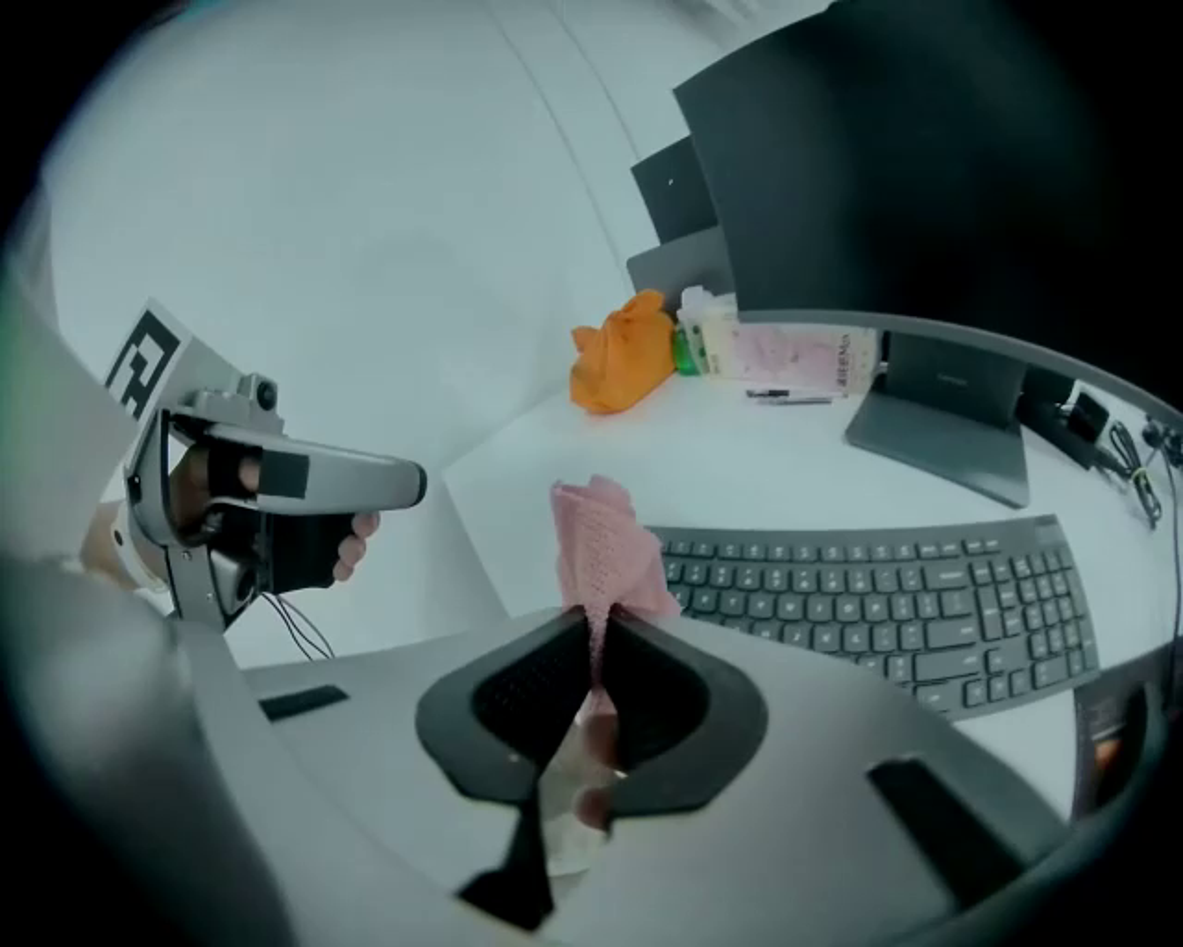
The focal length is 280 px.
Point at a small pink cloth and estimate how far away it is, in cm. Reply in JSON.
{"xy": [610, 561], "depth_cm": 10.2}
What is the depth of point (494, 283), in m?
0.629
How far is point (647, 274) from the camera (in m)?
0.522
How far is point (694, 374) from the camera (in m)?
0.520
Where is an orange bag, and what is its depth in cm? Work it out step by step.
Location: (625, 356)
Edge pixels: (604, 323), (644, 396)
Size in pixels = √((644 − 604)² + (396 − 323)²) = 83 px
Real size ≈ 15.7 cm
Depth = focal length × real size / size in pixels = 280 × 15.7 / 83 = 53.0 cm
